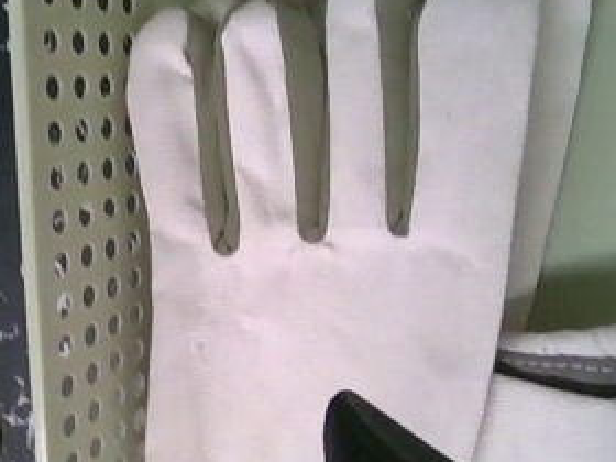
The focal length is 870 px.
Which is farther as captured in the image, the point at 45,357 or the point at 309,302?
the point at 309,302

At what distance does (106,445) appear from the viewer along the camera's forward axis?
1.055 ft

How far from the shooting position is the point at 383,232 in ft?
0.988

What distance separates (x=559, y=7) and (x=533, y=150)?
1.68 inches

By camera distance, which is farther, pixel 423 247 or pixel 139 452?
pixel 139 452

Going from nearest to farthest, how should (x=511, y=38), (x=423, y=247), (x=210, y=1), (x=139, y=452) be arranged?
(x=511, y=38), (x=423, y=247), (x=210, y=1), (x=139, y=452)

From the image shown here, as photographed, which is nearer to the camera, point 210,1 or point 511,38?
point 511,38

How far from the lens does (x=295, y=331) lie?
323mm

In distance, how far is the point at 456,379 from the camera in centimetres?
28.7

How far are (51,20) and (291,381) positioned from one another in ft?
0.511

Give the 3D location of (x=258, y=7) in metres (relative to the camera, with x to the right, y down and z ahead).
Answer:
(-0.017, -0.072, 0.285)

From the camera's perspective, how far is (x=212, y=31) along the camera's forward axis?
1.007ft

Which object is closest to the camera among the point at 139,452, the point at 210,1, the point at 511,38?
the point at 511,38

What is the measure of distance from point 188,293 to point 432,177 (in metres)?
0.102

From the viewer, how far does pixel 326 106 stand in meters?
0.298

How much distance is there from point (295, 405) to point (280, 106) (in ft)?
0.370

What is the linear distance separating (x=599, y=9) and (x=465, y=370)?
4.71 inches

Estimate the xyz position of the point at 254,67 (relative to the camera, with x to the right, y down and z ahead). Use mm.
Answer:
(-19, -54, 292)

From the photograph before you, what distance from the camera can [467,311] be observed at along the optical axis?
0.284m

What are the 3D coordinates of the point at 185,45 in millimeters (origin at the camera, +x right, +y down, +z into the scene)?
(-43, -65, 304)

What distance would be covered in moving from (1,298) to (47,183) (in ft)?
0.428

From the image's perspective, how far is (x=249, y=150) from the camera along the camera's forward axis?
306 mm

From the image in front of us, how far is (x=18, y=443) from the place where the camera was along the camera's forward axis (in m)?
0.397
